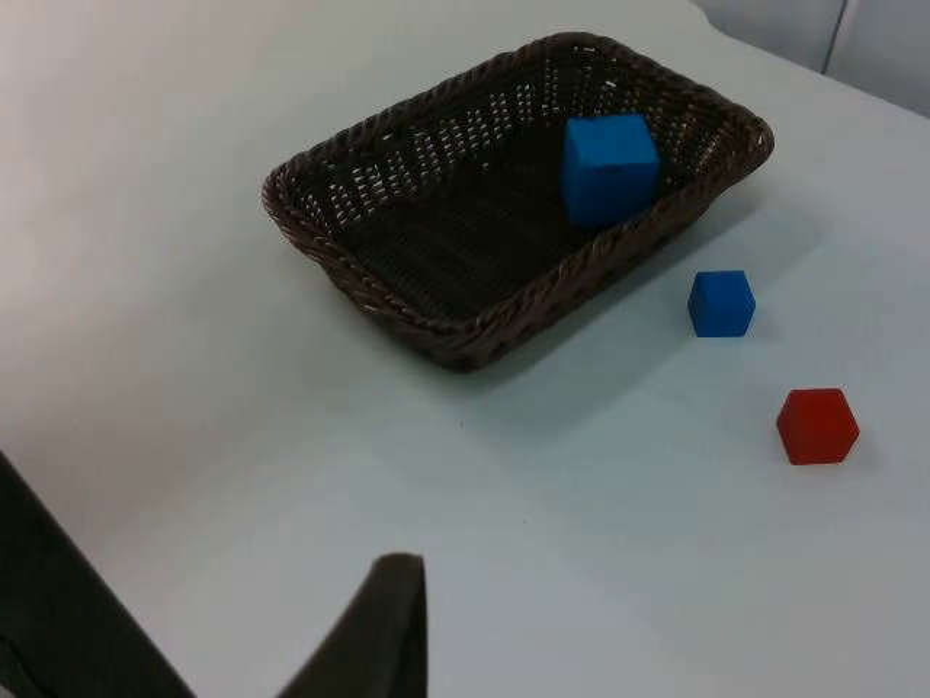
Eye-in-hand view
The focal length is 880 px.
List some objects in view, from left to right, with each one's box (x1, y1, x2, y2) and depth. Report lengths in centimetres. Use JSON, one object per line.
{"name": "brown wicker basket", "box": [263, 33, 773, 371], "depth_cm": 60.3}
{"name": "blue cube", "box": [561, 113, 660, 228], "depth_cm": 55.0}
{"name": "blue cube", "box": [687, 270, 756, 337], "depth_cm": 52.2}
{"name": "red cube", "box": [777, 388, 860, 465], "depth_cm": 46.2}

